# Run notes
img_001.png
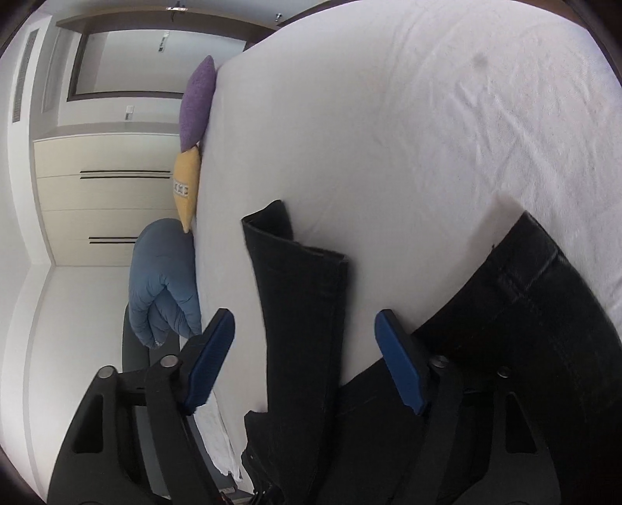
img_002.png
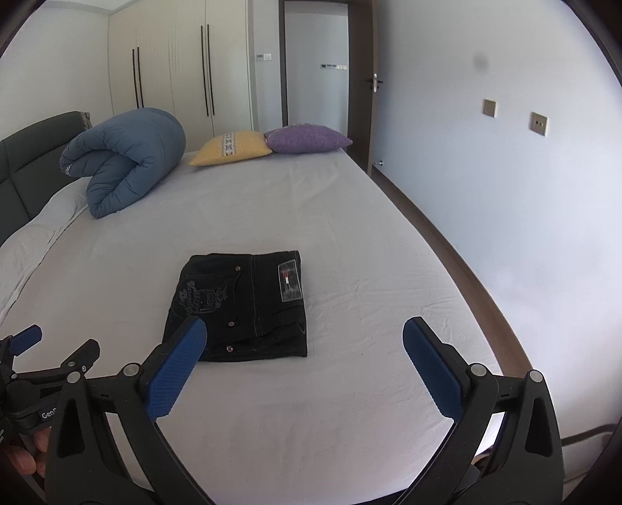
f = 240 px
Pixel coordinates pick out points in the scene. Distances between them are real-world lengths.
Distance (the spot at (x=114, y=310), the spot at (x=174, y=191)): 0.69m
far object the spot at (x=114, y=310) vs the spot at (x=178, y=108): the spot at (x=178, y=108)
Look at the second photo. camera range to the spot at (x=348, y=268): 0.51m
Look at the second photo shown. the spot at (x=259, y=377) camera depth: 0.32m
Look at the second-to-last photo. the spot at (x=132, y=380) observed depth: 0.06m
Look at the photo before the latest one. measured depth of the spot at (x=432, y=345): 0.09m
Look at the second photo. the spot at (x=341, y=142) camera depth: 1.16m
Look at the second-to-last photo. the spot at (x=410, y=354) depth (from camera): 0.08m
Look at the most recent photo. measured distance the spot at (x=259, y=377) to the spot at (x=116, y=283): 0.47m
